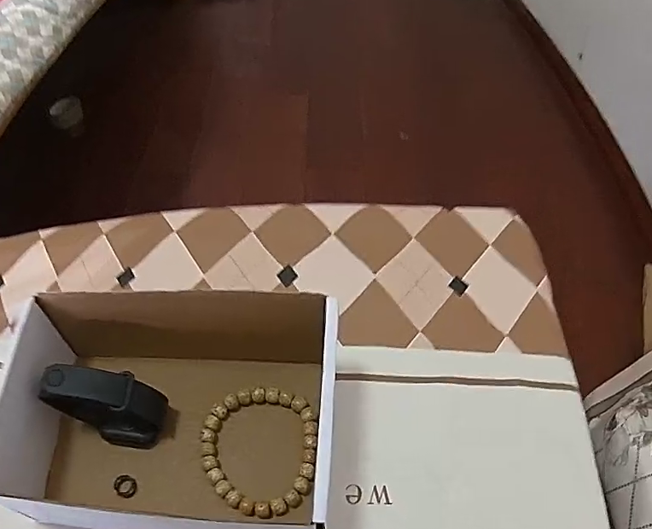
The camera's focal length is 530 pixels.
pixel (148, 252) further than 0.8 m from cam no
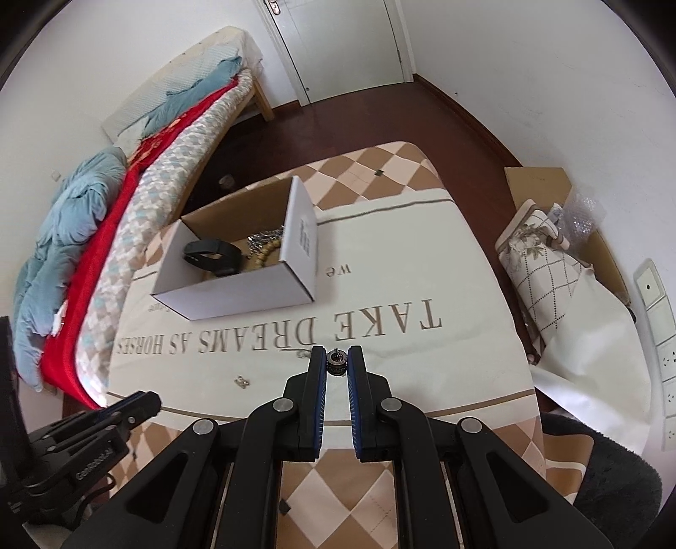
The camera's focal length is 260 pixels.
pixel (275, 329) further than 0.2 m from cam yes
